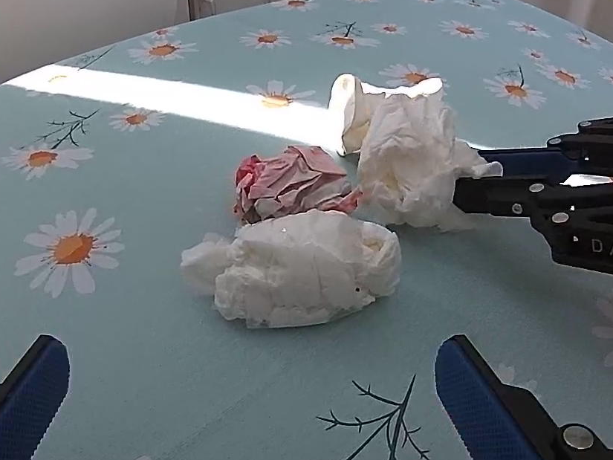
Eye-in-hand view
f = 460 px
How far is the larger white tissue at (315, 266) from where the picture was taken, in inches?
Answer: roughly 6.6 inches
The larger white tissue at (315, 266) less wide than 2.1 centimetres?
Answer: nope
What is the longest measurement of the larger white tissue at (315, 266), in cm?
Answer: roughly 8.2 centimetres
